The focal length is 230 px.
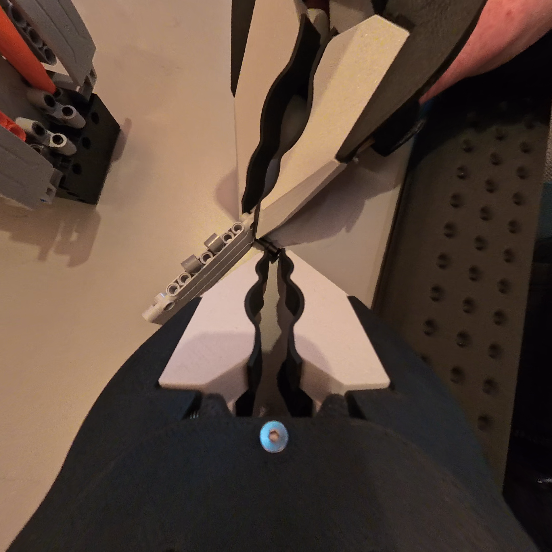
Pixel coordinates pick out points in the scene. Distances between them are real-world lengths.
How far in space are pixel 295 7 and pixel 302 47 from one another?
1.2 cm

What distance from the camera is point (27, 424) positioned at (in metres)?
0.126

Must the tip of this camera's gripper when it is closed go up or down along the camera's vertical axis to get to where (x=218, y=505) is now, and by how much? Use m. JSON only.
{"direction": "down", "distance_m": 0.055}

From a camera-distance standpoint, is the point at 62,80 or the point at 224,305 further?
the point at 62,80

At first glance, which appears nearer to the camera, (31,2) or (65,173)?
(31,2)

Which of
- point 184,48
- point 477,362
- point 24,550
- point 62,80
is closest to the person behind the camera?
point 24,550

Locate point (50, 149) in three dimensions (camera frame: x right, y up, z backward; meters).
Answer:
(-0.116, 0.065, -0.119)

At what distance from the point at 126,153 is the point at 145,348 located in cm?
14.2

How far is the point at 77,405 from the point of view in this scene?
13.0 centimetres

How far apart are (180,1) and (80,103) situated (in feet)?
0.404

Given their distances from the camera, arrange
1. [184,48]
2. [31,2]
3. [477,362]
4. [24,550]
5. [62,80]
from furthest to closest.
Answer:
[184,48], [477,362], [62,80], [31,2], [24,550]

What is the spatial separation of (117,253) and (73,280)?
2.9cm

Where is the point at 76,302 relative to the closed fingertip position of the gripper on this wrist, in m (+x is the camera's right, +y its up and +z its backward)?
(-0.118, -0.031, 0.015)

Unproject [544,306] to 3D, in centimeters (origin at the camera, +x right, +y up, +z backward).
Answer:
(19.7, -2.3, -17.0)

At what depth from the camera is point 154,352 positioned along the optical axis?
7.2cm

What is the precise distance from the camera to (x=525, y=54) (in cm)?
15.6

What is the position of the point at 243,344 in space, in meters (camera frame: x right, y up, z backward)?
(-0.010, -0.022, -0.074)

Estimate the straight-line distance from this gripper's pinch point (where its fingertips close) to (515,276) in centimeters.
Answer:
15.9

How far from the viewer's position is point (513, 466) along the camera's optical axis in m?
0.145

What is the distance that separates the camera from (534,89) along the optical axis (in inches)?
6.96

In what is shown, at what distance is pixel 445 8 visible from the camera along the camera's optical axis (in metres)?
0.068

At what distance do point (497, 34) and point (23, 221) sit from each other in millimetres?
260

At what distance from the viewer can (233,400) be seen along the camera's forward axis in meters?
0.073

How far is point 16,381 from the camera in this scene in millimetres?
128

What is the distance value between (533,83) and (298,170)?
0.223 m

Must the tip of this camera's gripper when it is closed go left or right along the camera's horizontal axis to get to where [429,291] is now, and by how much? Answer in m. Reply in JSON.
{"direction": "right", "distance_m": 0.095}
